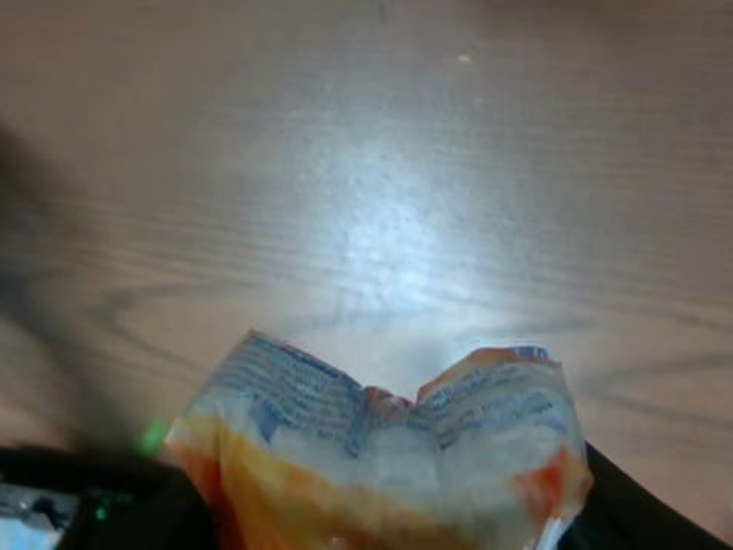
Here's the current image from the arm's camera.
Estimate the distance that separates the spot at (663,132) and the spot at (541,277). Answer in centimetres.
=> Roughly 8.5 cm.
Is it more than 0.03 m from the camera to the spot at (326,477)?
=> yes
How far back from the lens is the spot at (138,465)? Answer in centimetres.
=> Roughly 41.6 cm.
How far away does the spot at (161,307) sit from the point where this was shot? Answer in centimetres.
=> Close to 31.1 cm.
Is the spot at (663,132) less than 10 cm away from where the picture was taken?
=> no
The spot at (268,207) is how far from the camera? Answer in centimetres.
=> Approximately 25.7 cm.
